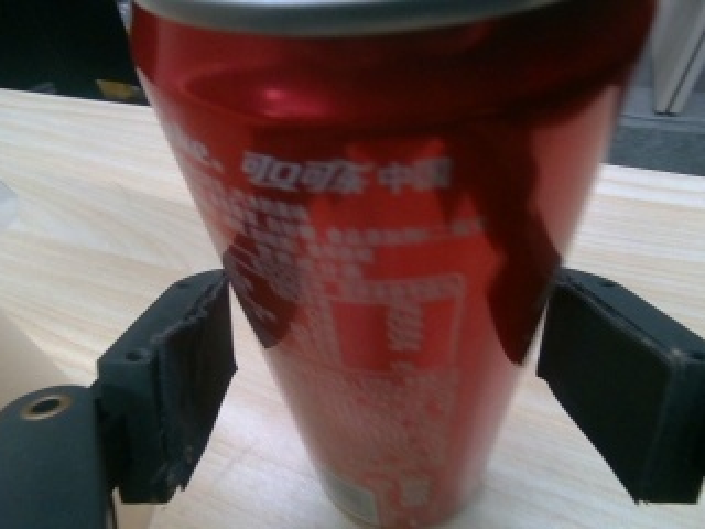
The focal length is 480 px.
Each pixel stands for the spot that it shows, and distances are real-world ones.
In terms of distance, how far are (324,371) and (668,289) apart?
180 millimetres

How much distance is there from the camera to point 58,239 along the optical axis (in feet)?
0.790

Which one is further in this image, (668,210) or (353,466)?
(668,210)

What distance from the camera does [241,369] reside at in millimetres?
182

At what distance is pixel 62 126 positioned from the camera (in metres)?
0.309

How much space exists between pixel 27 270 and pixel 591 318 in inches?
9.70

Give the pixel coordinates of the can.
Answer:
(371, 254)

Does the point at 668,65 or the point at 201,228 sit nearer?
the point at 201,228

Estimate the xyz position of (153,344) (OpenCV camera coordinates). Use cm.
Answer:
(-2.9, 1.2, 6.8)

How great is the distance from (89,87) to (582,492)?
62.21 inches

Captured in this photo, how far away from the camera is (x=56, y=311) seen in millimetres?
210

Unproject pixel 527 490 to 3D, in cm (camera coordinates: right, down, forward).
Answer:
(5.4, 6.9, 14.7)

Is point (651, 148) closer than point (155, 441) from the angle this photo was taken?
No

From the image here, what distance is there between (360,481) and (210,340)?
49 mm

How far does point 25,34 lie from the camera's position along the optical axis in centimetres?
119.5

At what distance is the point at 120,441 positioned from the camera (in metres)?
0.066

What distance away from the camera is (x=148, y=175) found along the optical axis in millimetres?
268

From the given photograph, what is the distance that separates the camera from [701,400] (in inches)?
2.65
